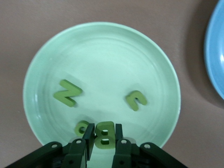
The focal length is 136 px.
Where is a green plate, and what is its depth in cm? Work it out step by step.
Location: (101, 45)
Edge pixels: (24, 82), (178, 85)
Size in pixels = √((178 − 24)² + (85 − 82)²) = 154 px
Physical size ≈ 18.7 cm
Distance from the camera = focal length × physical size ÷ size in pixels = 136 × 18.7 ÷ 154 = 16.5 cm
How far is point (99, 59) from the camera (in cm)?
18.1
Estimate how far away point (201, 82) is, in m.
0.189
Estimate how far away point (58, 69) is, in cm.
18.2
